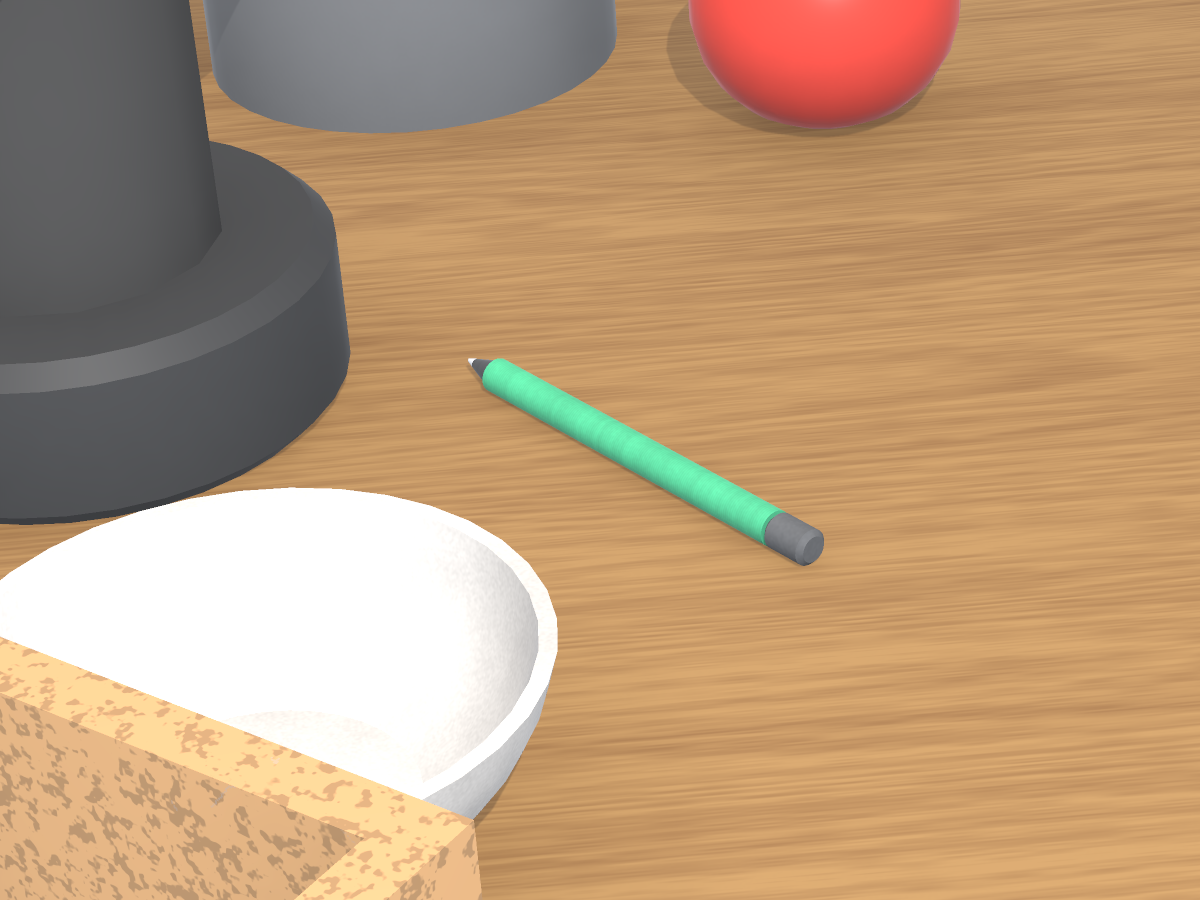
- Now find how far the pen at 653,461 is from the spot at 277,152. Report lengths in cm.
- ~18.2 cm
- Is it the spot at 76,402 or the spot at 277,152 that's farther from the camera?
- the spot at 277,152
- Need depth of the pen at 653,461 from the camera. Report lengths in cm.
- ~56.0 cm
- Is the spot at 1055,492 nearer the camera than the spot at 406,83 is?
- yes
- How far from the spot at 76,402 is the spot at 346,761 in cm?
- ~10.1 cm
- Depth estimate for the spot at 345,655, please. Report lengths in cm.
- ~50.4 cm
